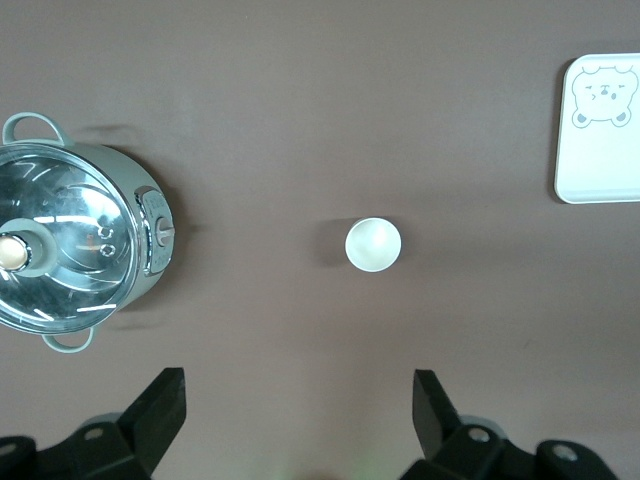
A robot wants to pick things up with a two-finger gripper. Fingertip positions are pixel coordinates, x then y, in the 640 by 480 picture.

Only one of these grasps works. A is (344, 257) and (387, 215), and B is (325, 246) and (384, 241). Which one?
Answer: A

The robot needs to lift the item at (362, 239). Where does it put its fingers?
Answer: [[345, 258], [394, 222]]

